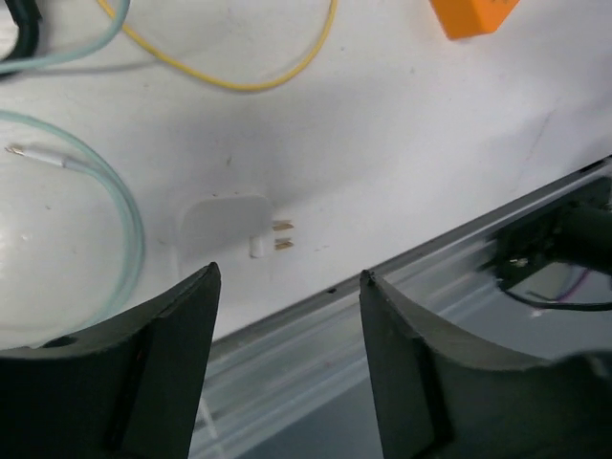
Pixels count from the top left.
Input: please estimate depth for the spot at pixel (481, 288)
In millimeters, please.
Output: Somewhere near 378 millimeters.
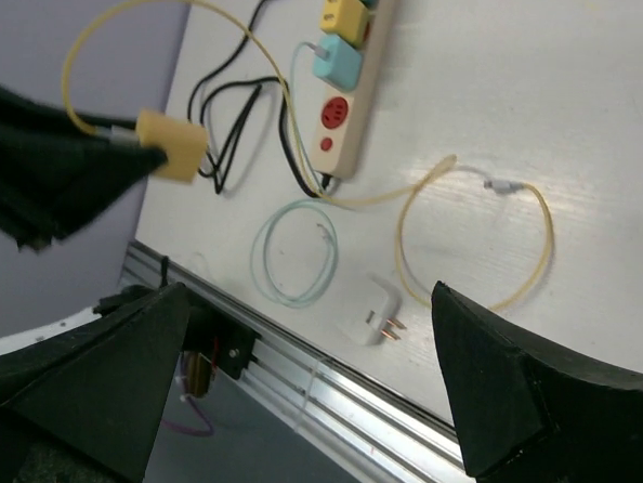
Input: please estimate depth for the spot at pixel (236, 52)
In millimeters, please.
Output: Somewhere near 655 millimeters.
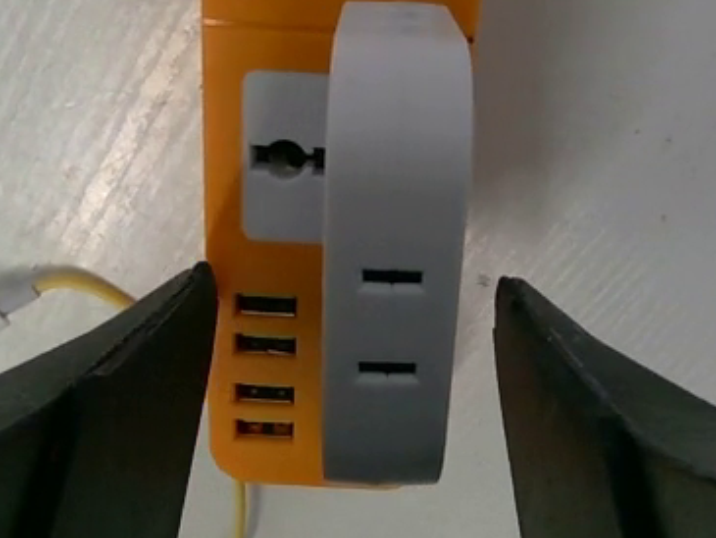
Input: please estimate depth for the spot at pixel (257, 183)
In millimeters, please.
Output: Somewhere near 146 millimeters.
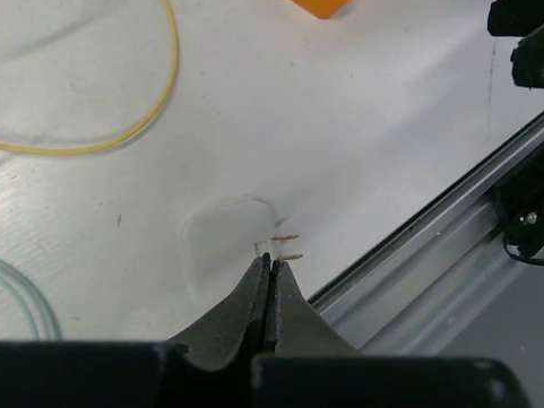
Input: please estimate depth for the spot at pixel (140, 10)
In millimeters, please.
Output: Somewhere near 261 millimeters.
